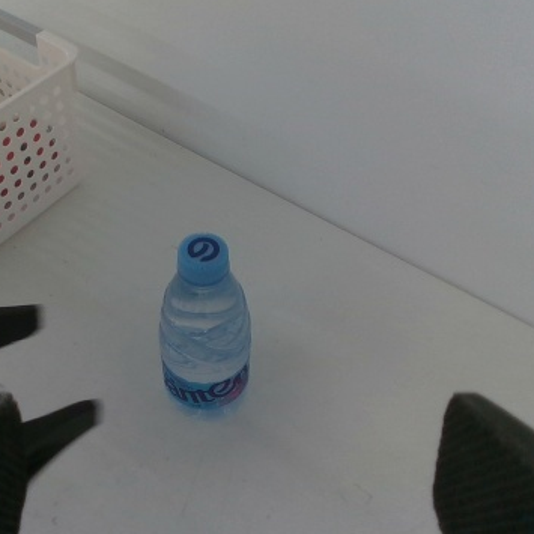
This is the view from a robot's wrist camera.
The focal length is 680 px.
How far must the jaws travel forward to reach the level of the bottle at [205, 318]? The bottle at [205, 318]: 28.1 centimetres.
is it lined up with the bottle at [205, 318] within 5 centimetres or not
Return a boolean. false
